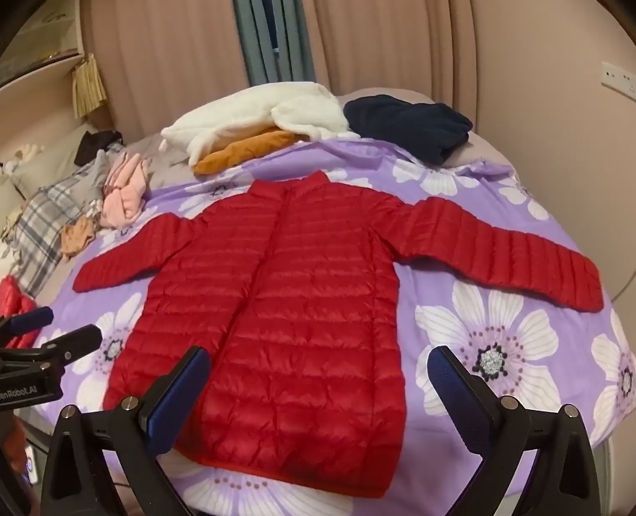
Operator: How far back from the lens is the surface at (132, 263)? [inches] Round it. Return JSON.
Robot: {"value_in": 18}
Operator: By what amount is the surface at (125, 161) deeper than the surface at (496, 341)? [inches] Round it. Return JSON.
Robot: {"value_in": 16}
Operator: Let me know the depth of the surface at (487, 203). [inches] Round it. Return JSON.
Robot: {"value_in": 17}
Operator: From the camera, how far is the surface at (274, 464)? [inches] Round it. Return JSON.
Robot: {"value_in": 7}
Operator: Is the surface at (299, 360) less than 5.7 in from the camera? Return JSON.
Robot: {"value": false}
